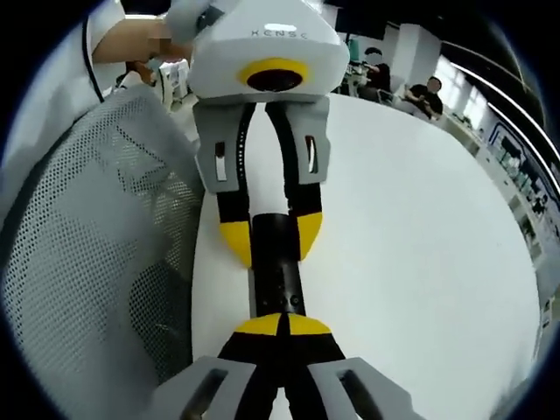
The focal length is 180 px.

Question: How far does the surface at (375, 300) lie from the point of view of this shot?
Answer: About 0.156 m

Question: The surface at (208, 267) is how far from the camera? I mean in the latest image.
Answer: About 0.168 m

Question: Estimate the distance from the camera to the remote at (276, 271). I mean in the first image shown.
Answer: About 0.162 m

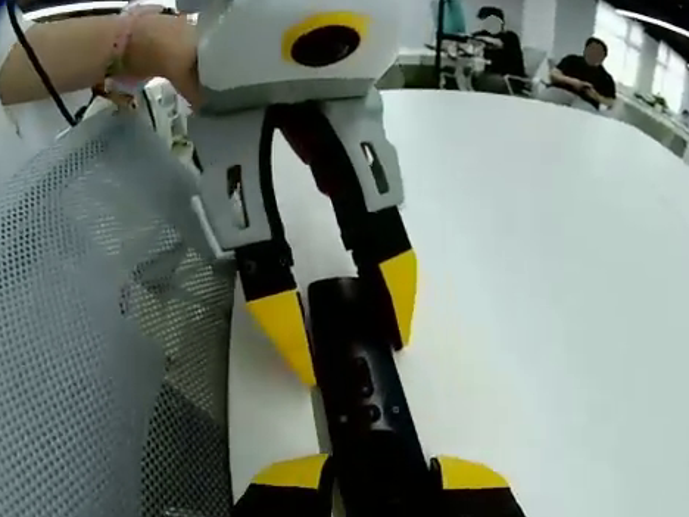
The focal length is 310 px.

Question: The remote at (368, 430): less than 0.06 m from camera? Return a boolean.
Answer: False

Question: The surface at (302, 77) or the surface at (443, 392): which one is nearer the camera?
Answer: The surface at (302, 77)

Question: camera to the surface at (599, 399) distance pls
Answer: About 0.121 m

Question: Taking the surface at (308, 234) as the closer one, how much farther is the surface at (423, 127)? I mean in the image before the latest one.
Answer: About 0.356 m

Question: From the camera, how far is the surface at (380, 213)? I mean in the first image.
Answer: About 0.221 m

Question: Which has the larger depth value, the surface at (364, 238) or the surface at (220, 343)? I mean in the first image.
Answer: The surface at (364, 238)

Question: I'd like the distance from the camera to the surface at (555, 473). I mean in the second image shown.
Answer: About 0.099 m

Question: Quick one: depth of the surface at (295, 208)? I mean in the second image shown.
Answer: About 0.284 m

